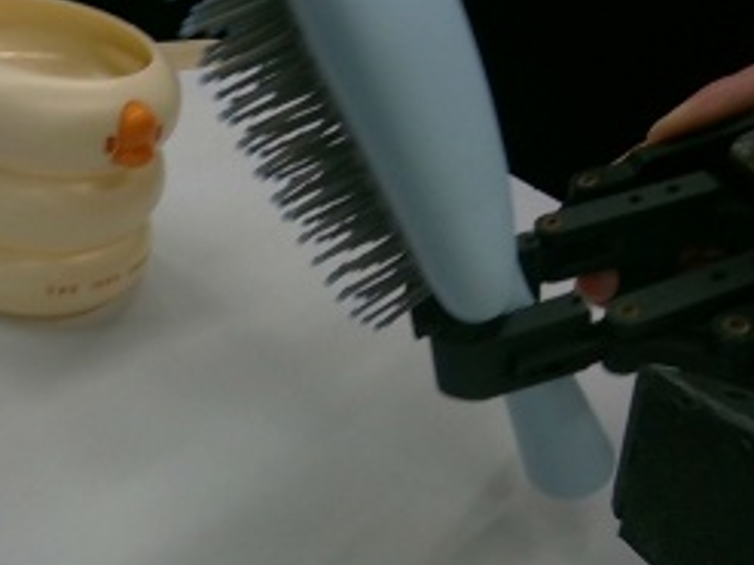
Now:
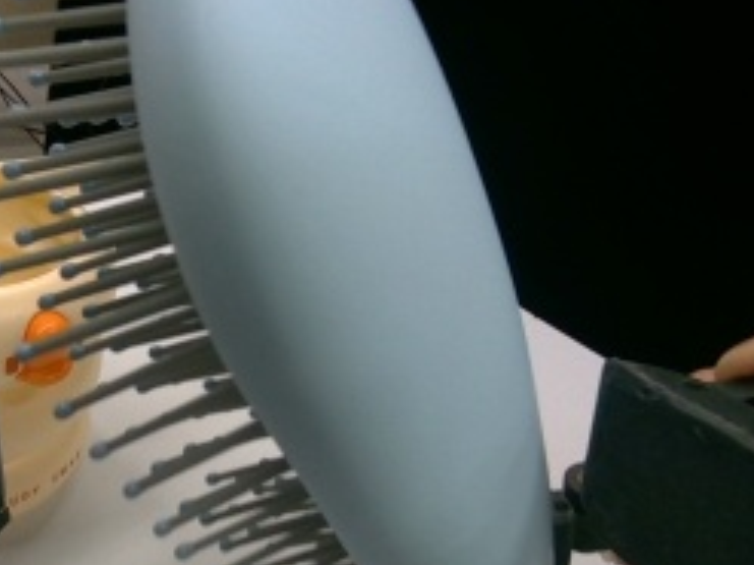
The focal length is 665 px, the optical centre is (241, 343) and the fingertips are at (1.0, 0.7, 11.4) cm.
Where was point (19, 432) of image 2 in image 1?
[108, 216]
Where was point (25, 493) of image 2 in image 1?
[109, 278]
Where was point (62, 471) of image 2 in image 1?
[135, 268]
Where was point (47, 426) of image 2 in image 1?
[131, 214]
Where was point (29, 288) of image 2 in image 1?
[121, 82]
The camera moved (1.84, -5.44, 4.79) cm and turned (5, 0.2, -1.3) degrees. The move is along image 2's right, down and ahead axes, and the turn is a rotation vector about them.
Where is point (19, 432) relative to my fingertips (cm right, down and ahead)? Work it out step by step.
Same point in image 1: (108, 216)
Lens distortion: small
With the camera's turn undone = (108, 216) rotated by (-5, -0.2, 1.3) degrees = (110, 272)
Parallax in y = 272 - 432 = -160 px
Pixels from centre = 272 - 343 = -71 px
Depth = (focal length * move down - pixels from centre * move ahead) / parallax = (665 * (-5.44) - (-71) * 4.79) / (-160) = (-3617.6 - (-340.09)) / (-160) = -3277.51 / (-160) = 20.5 cm
Right of the camera = (x - centre x) * depth / focal length = (19 - 241) * 20.5 / 665 = -6.8 cm
Down from the camera = (y - centre y) * depth / focal length = (432 - 343) * 20.5 / 665 = 2.7 cm
Offset = (right, down, depth) - fingertips = (-6.8, 2.7, 20.5) - (1.0, 0.7, 11.4) = (-7.8, 2.0, 9.1) cm
Would the fingertips close on that exact spot? no
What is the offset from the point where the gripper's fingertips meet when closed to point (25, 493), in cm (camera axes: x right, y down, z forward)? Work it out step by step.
Same point in image 1: (109, 278)
Lens distortion: small
With the camera's turn undone = (109, 278) rotated by (-5, -0.2, 1.3) degrees = (108, 333)
Parallax in y = 333 - 493 = -160 px
Pixels from centre = 333 - 343 = -10 px
Depth = (focal length * move down - pixels from centre * move ahead) / parallax = (665 * (-5.44) - (-10) * 4.79) / (-160) = (-3617.6 - (-47.9)) / (-160) = -3569.7 / (-160) = 22.3 cm
Right of the camera = (x - centre x) * depth / focal length = (25 - 241) * 22.3 / 665 = -7.2 cm
Down from the camera = (y - centre y) * depth / focal length = (493 - 343) * 22.3 / 665 = 5.0 cm
Offset = (right, down, depth) - fingertips = (-7.2, 5.0, 22.3) - (1.0, 0.7, 11.4) = (-8.2, 4.3, 10.9) cm
Would the fingertips close on that exact spot? no
